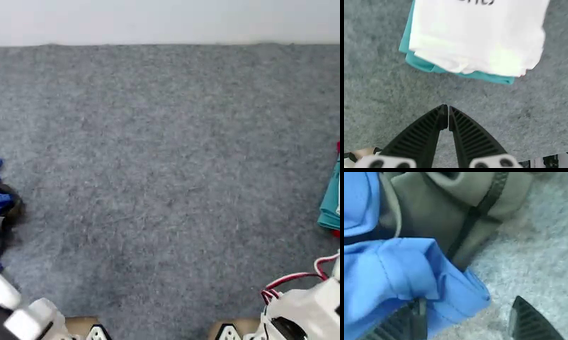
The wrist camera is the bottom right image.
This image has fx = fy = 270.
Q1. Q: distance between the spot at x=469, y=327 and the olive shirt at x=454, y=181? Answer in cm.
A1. 10.1 centimetres

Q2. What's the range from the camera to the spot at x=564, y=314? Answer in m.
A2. 0.179 metres

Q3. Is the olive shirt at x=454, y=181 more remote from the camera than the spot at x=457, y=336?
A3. no

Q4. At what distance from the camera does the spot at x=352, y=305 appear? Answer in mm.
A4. 98 millimetres

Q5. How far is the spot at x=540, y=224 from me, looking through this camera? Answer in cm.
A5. 16.2 centimetres

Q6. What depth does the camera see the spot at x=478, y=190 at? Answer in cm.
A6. 12.5 centimetres

